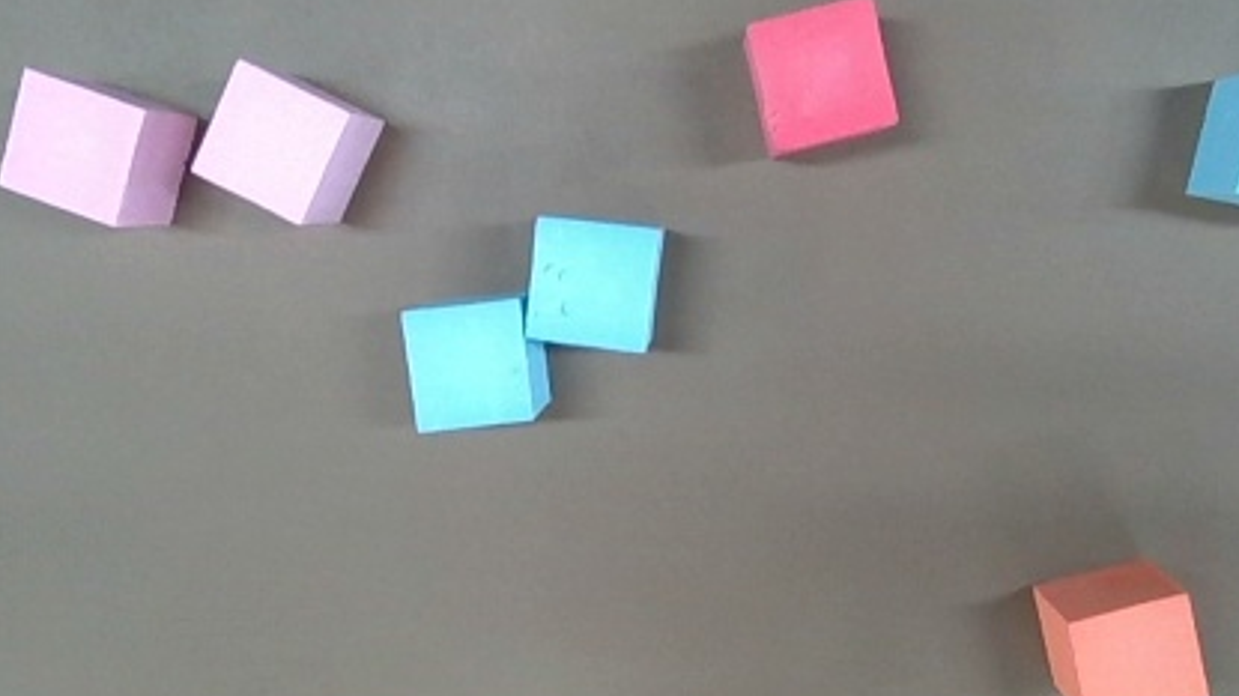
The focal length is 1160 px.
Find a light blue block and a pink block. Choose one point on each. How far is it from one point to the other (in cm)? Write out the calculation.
Light blue block: at (592, 270), depth ≈ 56.2 cm
Pink block: at (282, 144), depth ≈ 55.8 cm
Gap in the image plane ≈ 16.2 cm
Depth gap = 56.2 − 55.8 = 0.4 cm
Distance = √(gap in the image plane² + depth gap²) = √(16.2² + 0.4²) = 16.2 cm
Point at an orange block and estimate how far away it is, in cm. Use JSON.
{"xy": [1118, 622], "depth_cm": 57.6}
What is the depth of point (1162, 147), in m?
0.603
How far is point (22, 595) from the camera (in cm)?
65.7
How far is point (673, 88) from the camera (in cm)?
60.7
